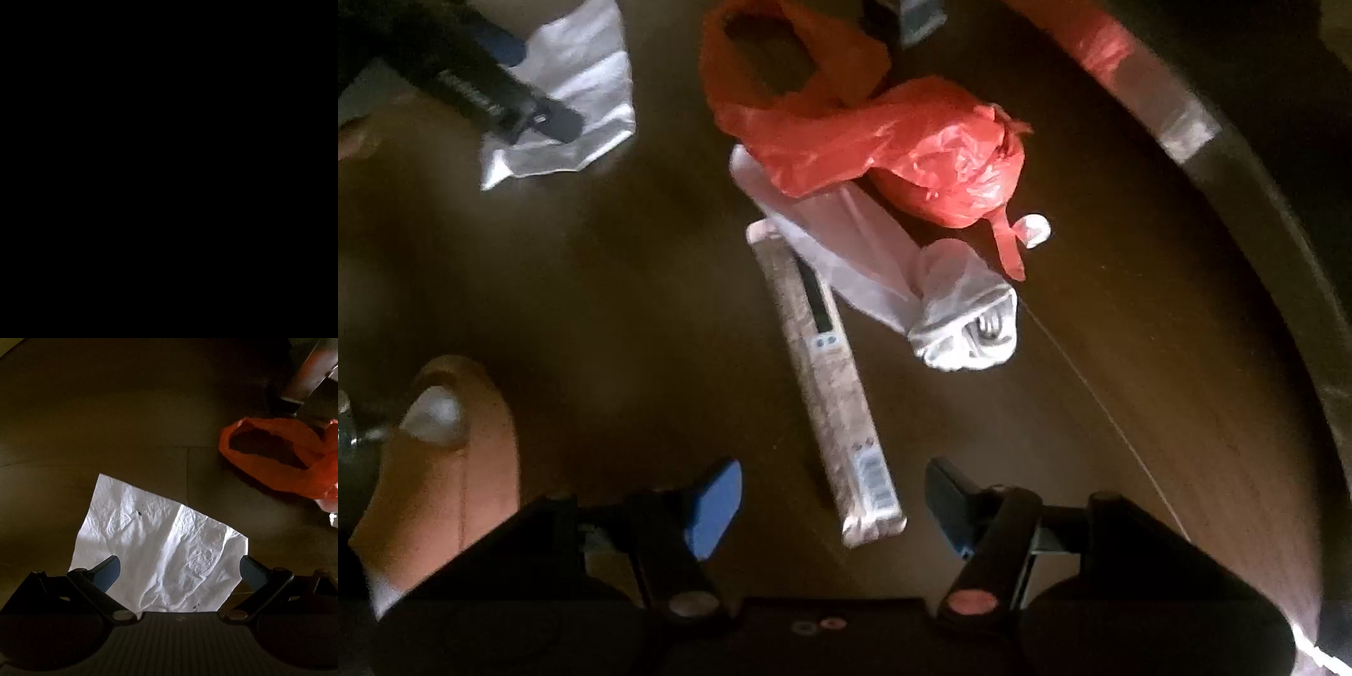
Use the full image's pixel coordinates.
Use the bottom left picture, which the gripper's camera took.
The actual distance between pixel x=69, y=437 and pixel x=17, y=545 is close to 145 millimetres.
Looking through the camera, pixel x=69, y=437 is about 183 millimetres away.
Pixel x=17, y=545 sits 184 millimetres from the camera.
Of pixel x=269, y=512 and pixel x=82, y=635, the more distant from the viewpoint is pixel x=269, y=512.
